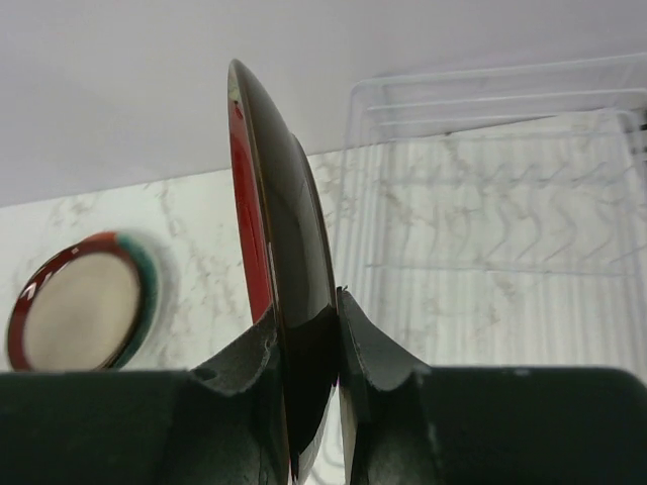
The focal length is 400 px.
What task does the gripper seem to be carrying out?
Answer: It seems to be moving plates, likely to place them in the clear rack.
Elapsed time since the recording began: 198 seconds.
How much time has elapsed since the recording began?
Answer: 198 seconds
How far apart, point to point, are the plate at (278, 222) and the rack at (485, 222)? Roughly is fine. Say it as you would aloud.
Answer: forty-one centimetres
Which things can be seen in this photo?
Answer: Plates, a clear rack, a marble-patterned surface, gripper fingers
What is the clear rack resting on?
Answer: The clear rack is resting on a white marble-patterned surface.
